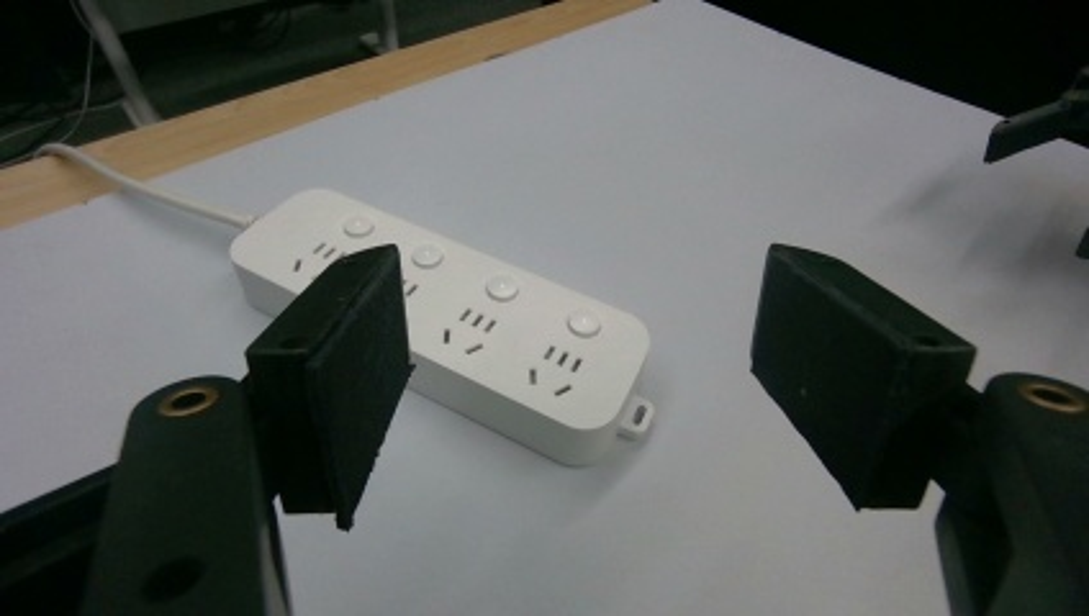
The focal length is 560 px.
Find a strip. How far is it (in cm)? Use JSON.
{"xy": [450, 314], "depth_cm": 25.3}
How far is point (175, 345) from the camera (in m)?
0.27
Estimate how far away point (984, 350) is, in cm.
30.3
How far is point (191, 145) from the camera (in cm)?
40.5
